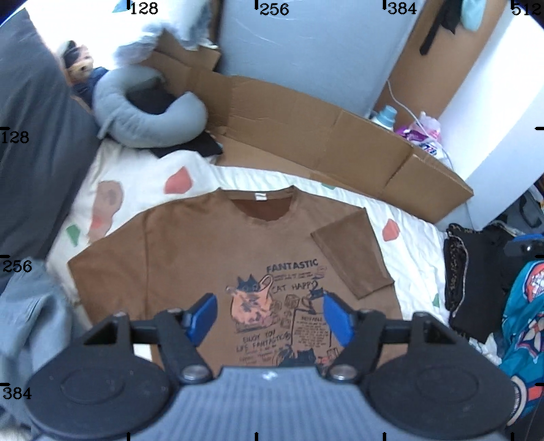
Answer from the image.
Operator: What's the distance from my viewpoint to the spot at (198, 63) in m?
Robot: Its depth is about 0.491 m.
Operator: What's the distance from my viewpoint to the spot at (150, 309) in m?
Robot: Somewhere near 0.394 m.
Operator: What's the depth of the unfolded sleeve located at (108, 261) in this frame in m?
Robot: That's 0.412 m.
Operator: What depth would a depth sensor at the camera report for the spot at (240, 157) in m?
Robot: 0.664 m, roughly.
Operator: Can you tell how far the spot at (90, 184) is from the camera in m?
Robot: Roughly 0.439 m.
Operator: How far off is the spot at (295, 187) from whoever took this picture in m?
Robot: Close to 0.587 m.
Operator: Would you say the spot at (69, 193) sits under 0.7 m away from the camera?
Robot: Yes
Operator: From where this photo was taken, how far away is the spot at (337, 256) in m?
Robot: Around 0.534 m.
